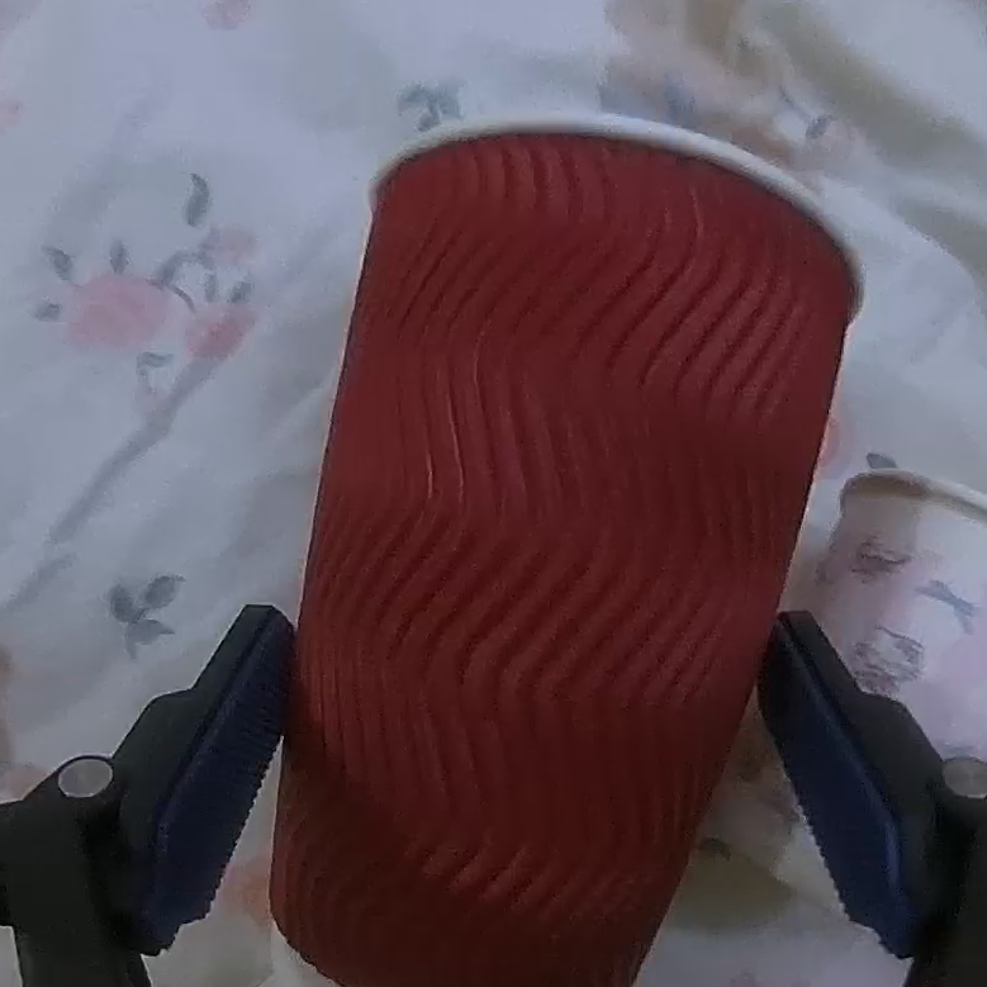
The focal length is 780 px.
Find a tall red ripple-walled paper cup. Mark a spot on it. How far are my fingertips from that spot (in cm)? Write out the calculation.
Where the fingertips would meet: pixel (523, 623), depth ≈ 13.1 cm
Tall red ripple-walled paper cup: pixel (593, 352), depth ≈ 8.9 cm
Ahead = object depth − fingertip depth = 8.9 − 13.1 = -4.2 cm
Right of the fingertips ≈ 0.8 cm
Down from the fingertips ≈ -4.2 cm
Distance = √(ahead² + right² + down²) = √((-4.2)² + 0.8² + (-4.2)²) = 6.0 cm
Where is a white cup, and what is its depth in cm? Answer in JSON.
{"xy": [952, 603], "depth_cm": 11.1}
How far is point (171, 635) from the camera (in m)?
0.150
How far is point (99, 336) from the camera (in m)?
0.159
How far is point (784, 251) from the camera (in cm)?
9.5
